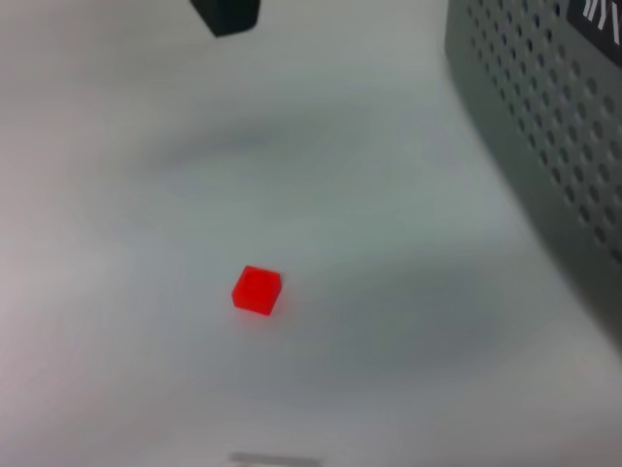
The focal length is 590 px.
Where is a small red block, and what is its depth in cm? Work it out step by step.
Position in the image: (258, 290)
Edge pixels: (236, 283), (278, 296)
Apparent size = √((278 - 236)² + (296 - 283)²) = 44 px
Physical size ≈ 1.8 cm
Distance from the camera = focal length × physical size / apparent size = 590 × 1.8 / 44 = 24.1 cm
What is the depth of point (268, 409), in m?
0.21
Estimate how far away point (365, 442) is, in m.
0.20
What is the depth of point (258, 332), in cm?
23.3
